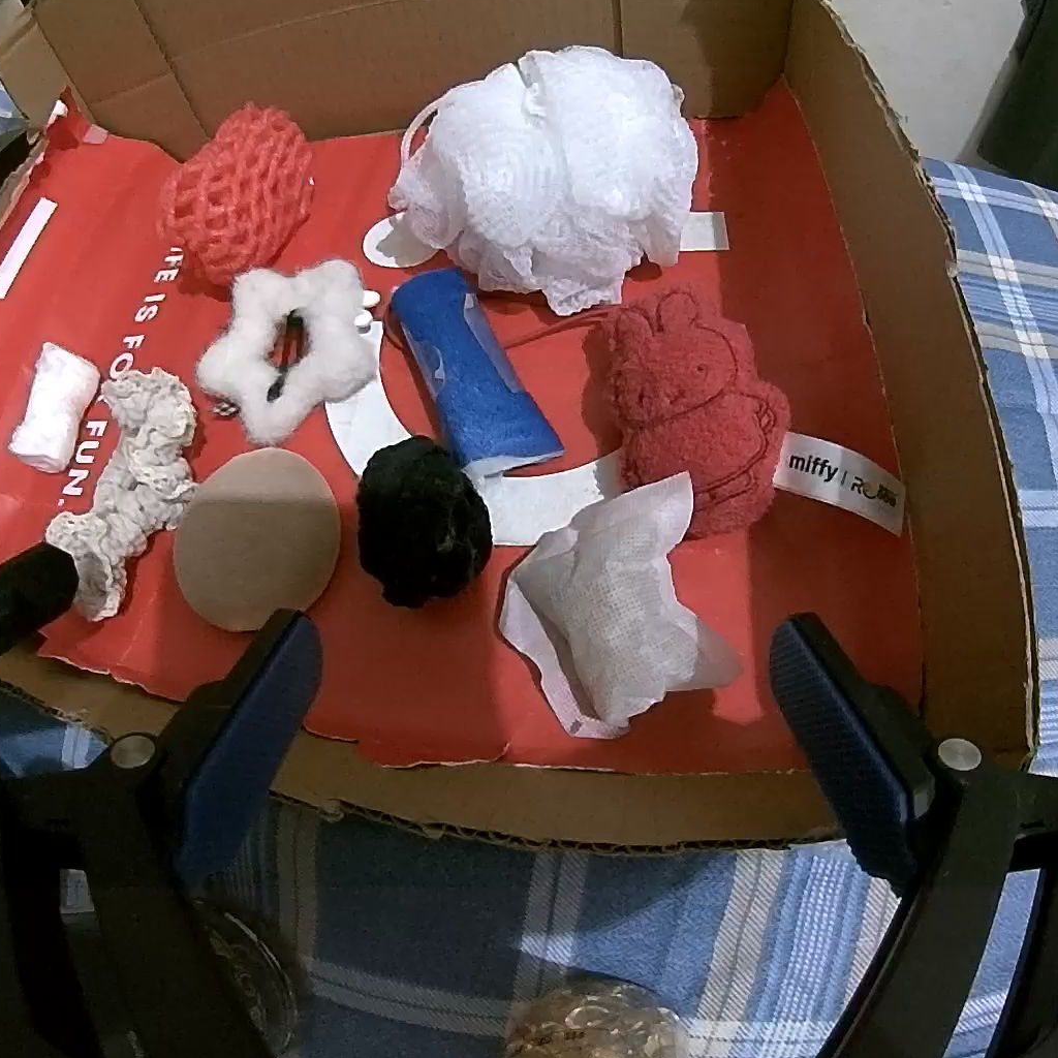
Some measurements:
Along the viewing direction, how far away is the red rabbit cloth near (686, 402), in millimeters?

~147 millimeters

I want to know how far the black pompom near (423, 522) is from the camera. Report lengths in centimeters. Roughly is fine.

~14 centimeters

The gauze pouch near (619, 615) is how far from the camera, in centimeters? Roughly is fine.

~13 centimeters

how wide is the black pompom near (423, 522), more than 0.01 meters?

Yes

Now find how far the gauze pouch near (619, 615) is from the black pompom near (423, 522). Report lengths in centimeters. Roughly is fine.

~5 centimeters

